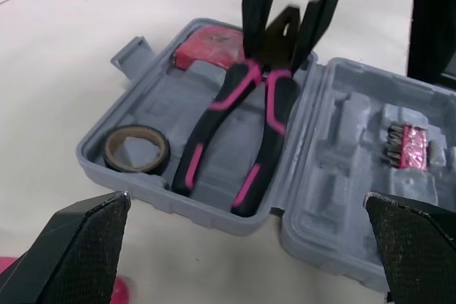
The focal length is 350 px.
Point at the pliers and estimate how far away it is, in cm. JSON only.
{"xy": [276, 49], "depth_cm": 23.6}
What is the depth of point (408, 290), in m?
0.080
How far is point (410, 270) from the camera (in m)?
0.080
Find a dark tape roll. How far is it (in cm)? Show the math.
Position in the image: (118, 137)
Opposite edges: (104, 146), (169, 151)
Size in the image = sqrt((169 - 104)**2 + (151 - 146)**2) = 65 px
Real size ~ 4.1 cm
Depth = focal length * real size / size in the image = 350 * 4.1 / 65 = 22.1 cm
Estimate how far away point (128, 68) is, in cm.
26.0
